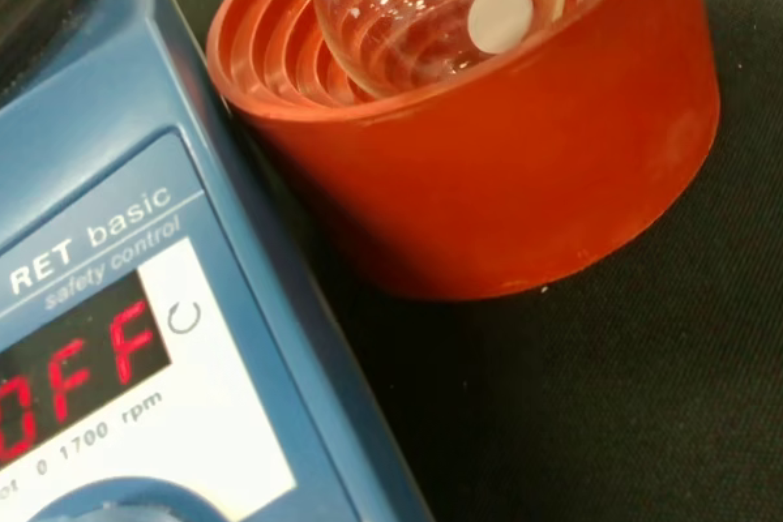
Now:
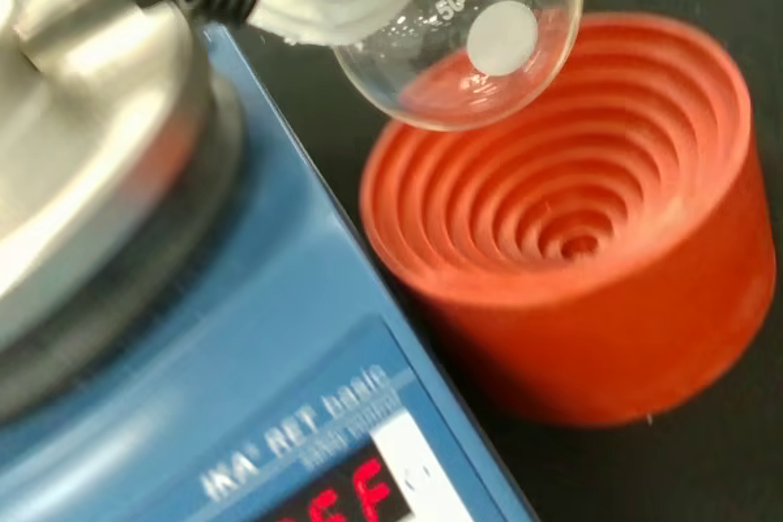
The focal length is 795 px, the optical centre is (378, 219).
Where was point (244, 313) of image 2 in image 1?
[9, 125]
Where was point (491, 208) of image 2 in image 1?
hidden
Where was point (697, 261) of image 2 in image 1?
[596, 60]
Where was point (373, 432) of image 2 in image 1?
[139, 263]
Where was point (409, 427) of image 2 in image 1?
[184, 254]
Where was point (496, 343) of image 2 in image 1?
[343, 180]
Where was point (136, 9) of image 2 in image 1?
out of view
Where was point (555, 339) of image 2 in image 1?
[412, 169]
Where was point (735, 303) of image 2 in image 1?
[655, 138]
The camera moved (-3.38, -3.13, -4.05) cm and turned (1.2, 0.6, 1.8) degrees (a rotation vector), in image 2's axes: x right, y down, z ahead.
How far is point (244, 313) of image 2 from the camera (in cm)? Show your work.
Same point in image 1: (9, 125)
Lens distortion: small
With the camera's turn undone = (9, 125) rotated by (-1.2, -0.6, -1.8) degrees = (-3, 153)
Disparity in x = -3 - 244 = -247 px
Pixels from centre = -3 - 378 = -381 px
Depth = (focal length * move right - pixels from centre * move ahead) / disparity = (795 * (-3.38) - (-381) * (-4.05)) / (-247) = (-2687.1 - 1543.05) / (-247) = -4230.15 / (-247) = 17.1 cm
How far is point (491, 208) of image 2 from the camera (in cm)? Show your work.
Same point in image 1: hidden, so can't triangulate
Depth: about 21.7 cm
